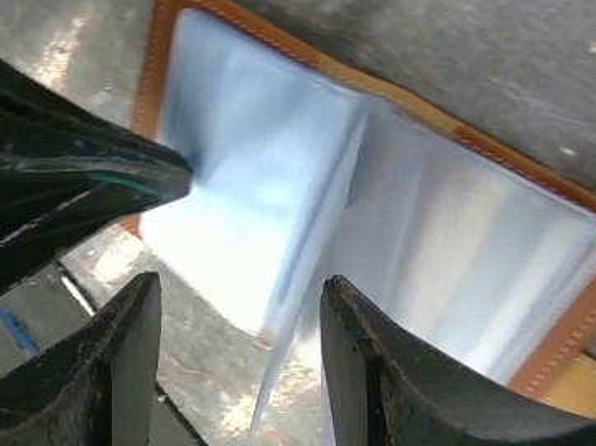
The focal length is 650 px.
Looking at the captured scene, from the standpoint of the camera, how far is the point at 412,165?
0.18 metres

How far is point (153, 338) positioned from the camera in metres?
0.13

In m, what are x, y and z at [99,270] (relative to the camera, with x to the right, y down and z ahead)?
(-0.087, 0.021, 0.276)

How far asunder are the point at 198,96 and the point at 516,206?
10.1 cm

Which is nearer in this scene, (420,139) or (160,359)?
(420,139)

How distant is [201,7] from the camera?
0.20 m

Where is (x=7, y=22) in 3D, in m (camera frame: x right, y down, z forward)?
(-0.115, -0.080, 0.245)

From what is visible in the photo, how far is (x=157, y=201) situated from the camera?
0.21m

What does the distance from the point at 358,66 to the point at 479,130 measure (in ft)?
0.13

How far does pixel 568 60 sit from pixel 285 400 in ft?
0.52

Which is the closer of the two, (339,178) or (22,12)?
(339,178)

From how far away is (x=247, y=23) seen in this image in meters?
0.19

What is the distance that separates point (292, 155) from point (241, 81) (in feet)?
0.09

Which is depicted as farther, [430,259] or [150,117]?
[150,117]

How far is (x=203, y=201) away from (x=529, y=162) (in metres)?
0.10

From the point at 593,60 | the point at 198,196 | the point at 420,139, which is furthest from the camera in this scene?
the point at 198,196

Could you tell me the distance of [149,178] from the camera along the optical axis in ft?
0.64

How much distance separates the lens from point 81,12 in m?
0.23

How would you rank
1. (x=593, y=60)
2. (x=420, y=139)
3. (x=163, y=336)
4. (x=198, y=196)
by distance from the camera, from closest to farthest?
1. (x=593, y=60)
2. (x=420, y=139)
3. (x=198, y=196)
4. (x=163, y=336)

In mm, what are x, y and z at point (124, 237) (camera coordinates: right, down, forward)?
(-71, 6, 260)

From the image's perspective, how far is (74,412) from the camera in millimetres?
73

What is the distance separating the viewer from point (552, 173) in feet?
0.56

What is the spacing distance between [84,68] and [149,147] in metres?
0.06
